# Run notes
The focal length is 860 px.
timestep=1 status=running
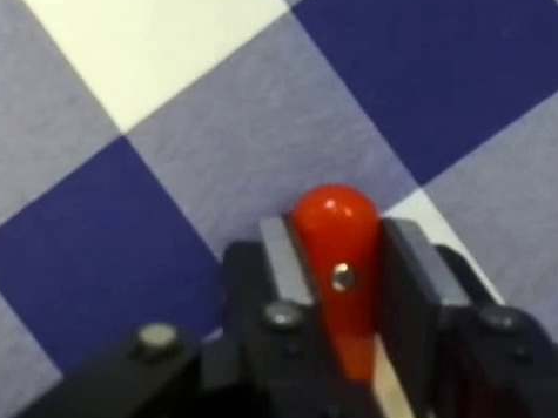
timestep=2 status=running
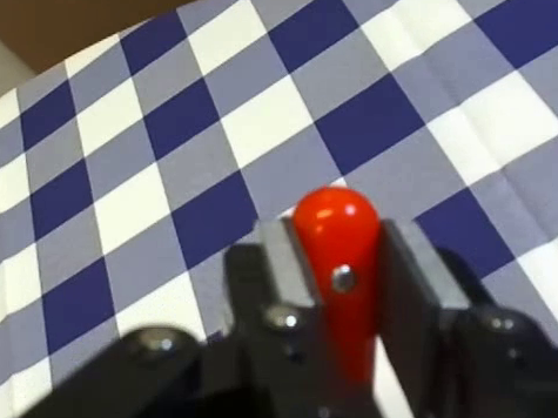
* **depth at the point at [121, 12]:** 116 cm.
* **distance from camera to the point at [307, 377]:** 11 cm.
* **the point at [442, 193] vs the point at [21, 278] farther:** The point at [21, 278].
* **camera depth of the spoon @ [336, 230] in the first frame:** 16 cm.
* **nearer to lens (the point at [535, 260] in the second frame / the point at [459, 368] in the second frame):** The point at [459, 368] in the second frame.
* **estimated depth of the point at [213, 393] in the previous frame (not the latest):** 12 cm.
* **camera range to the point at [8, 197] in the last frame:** 52 cm.
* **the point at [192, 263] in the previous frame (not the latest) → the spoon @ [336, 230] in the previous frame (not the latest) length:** 3 cm.
